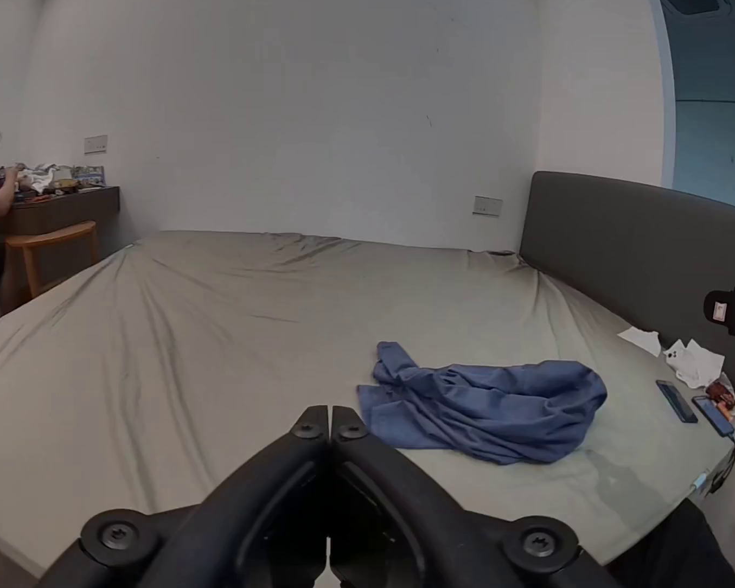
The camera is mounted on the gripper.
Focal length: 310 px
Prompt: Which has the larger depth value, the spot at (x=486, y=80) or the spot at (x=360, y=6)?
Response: the spot at (x=486, y=80)

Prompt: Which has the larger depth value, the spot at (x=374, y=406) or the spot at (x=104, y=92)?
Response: the spot at (x=104, y=92)

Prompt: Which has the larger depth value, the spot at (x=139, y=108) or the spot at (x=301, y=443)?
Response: the spot at (x=139, y=108)

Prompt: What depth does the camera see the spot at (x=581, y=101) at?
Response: 107.1 cm

